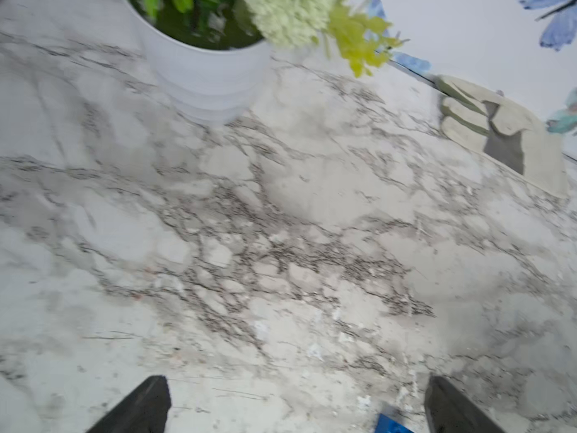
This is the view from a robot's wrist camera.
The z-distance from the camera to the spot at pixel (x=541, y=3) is 365 millimeters.
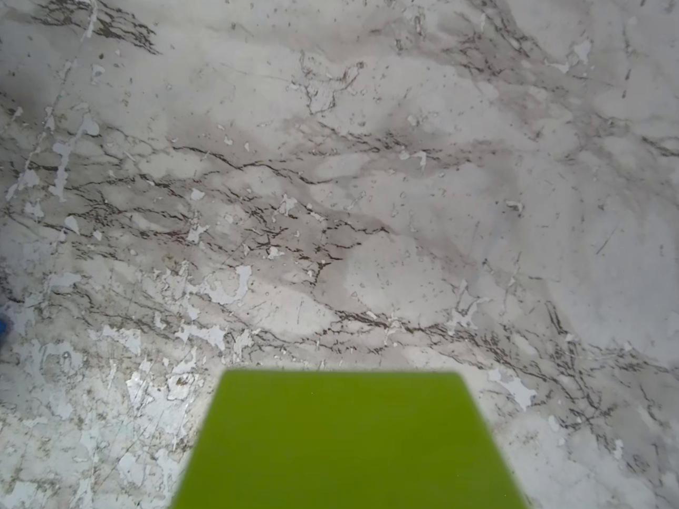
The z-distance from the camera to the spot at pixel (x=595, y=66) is 212 millimeters.
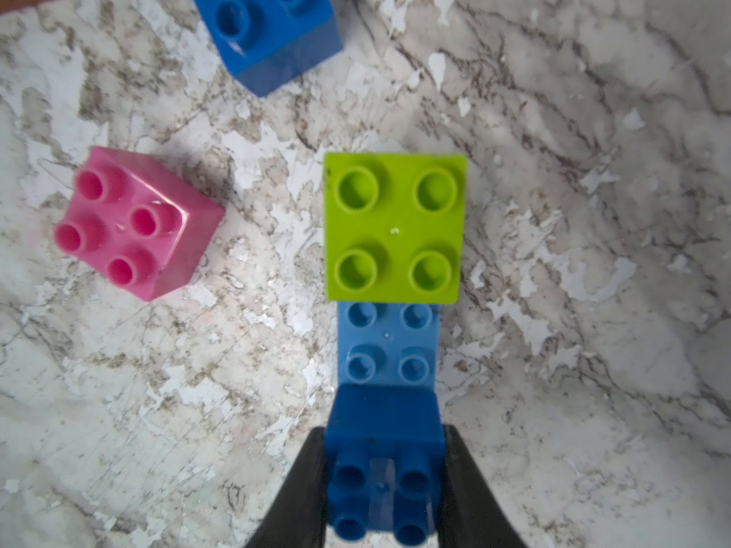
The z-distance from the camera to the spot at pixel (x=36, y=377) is 127 millimeters.
